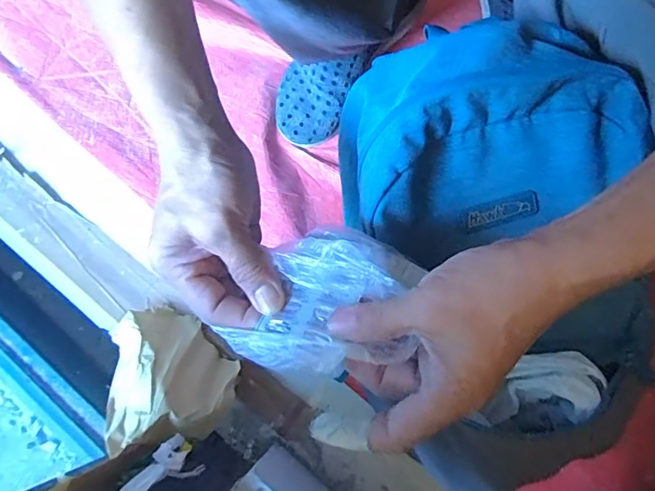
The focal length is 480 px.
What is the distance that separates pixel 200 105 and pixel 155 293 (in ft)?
1.138

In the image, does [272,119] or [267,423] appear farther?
[272,119]

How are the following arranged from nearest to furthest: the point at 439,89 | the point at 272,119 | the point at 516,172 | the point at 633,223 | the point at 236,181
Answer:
1. the point at 633,223
2. the point at 236,181
3. the point at 439,89
4. the point at 516,172
5. the point at 272,119

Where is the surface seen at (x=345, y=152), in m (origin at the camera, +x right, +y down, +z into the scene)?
(0.017, -0.086, 0.441)

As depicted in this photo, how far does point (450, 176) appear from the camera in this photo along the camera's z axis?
0.402 metres

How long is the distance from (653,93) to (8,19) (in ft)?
2.620

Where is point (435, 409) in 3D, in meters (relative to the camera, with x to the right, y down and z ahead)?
(0.059, 0.089, 0.261)

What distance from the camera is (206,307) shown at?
32.3cm

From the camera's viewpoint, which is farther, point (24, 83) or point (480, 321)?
point (24, 83)

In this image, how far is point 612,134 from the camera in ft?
1.313

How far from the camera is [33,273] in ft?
2.271

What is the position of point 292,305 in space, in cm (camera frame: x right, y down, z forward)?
(-2.3, 3.9, 31.9)

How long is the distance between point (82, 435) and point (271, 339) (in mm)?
347

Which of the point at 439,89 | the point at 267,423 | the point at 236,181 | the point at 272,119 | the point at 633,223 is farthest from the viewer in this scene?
the point at 272,119

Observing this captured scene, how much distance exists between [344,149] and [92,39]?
46.9 centimetres

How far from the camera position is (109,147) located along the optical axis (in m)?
0.651

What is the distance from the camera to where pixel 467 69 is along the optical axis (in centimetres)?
36.1

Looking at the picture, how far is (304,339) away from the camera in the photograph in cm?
30.0

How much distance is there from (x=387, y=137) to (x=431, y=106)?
0.040m

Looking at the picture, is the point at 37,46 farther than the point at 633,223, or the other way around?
the point at 37,46

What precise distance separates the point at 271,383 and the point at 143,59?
39.3 cm

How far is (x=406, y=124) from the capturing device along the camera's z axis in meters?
0.353

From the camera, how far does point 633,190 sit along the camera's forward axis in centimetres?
25.9
